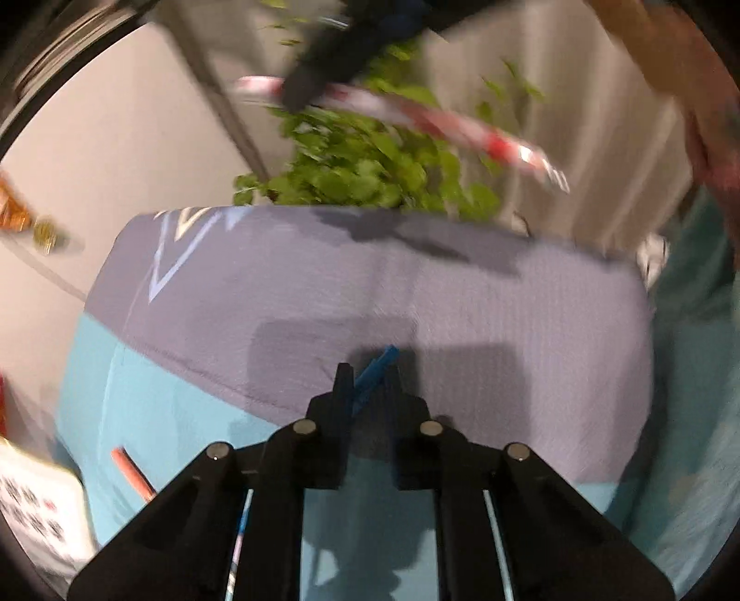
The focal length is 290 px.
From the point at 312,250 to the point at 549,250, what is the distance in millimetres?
152

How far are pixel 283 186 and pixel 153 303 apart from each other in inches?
14.94

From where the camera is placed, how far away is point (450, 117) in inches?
2.81

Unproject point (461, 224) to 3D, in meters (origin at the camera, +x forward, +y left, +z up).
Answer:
(0.167, -0.056, 0.048)

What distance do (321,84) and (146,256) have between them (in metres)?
0.279

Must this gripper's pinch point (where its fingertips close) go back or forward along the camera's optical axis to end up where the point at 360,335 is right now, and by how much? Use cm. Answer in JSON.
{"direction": "forward", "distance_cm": 2.0}

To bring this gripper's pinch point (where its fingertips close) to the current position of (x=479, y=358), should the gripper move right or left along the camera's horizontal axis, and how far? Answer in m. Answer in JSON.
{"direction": "right", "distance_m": 0.054}

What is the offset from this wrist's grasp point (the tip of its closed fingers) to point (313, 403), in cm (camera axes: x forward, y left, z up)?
(-3.6, 2.0, -0.1)

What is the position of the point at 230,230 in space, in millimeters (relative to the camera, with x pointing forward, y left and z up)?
(212, 118, 59)

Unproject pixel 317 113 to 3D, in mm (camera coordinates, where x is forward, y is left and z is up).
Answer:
(316, 73, 254)

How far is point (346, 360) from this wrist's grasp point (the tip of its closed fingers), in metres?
0.020

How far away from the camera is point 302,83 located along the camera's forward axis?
74 millimetres

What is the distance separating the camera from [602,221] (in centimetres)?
55.0

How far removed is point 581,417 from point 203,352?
0.231 metres

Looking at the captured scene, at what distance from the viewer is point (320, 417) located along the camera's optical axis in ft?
0.286

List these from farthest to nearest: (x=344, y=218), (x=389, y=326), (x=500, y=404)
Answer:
1. (x=344, y=218)
2. (x=389, y=326)
3. (x=500, y=404)

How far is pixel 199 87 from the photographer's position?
451mm

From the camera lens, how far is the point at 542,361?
12.3 cm

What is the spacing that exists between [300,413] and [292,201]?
0.433m

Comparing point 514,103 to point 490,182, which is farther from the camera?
point 490,182

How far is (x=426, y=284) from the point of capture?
155 mm

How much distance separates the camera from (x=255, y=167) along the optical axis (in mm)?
745

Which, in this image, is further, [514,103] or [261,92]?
[514,103]

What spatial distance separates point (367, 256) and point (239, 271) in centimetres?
9.6

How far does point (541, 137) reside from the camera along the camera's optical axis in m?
0.439

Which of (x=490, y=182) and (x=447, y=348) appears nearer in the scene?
(x=447, y=348)

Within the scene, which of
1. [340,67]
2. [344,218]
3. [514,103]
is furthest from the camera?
[514,103]
